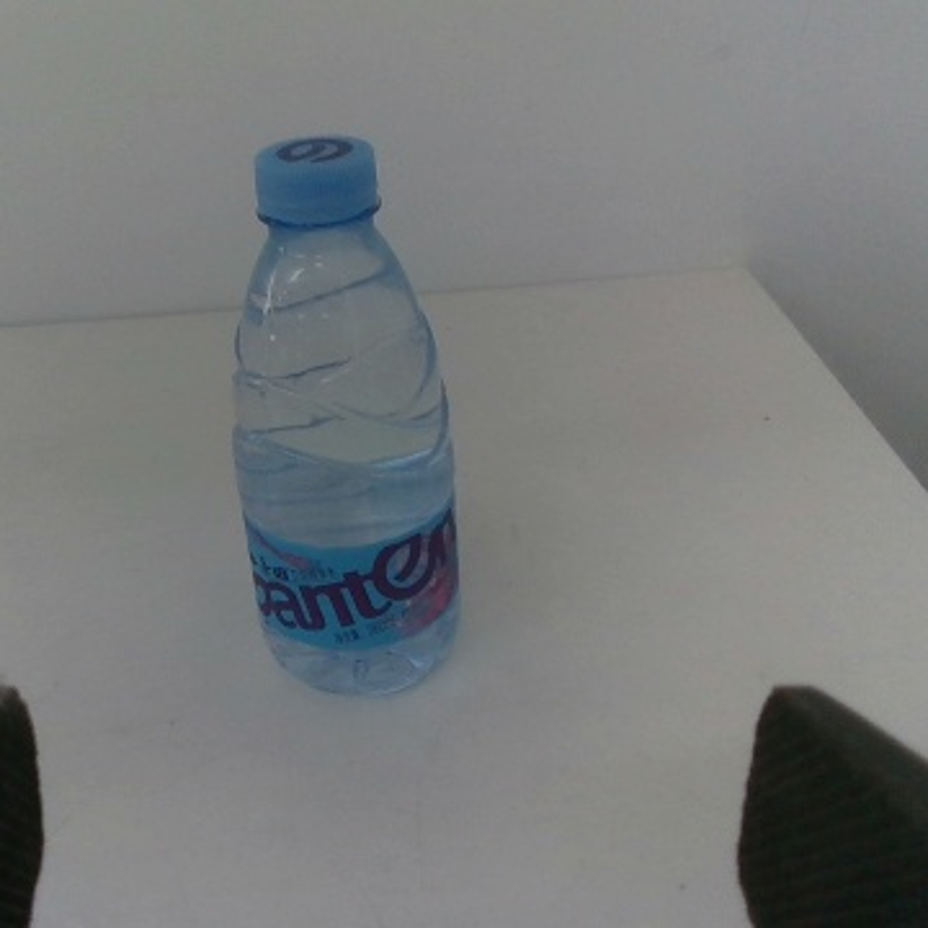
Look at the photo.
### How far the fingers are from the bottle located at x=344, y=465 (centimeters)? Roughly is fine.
21

